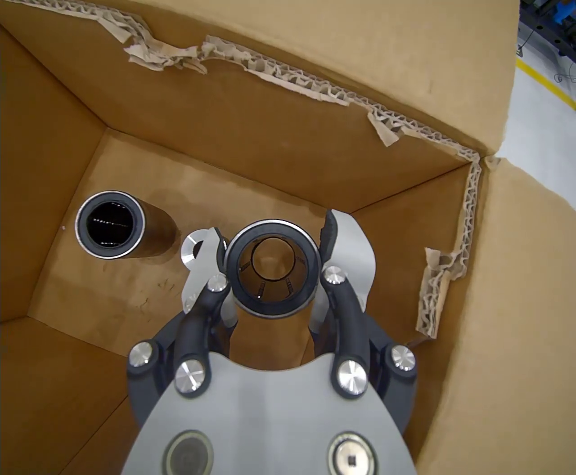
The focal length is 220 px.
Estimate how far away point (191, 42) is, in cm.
9.5
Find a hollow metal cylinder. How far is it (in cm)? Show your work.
Position in the image: (114, 225)
Endpoints: (126, 193), (126, 257)
Apparent span = 257 - 193 = 64 px
Actual span: about 4.8 cm
Distance from the camera = focal length * actual span / apparent span = 220 * 4.8 / 64 = 16.5 cm
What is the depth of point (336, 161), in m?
0.145
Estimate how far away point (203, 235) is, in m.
0.179
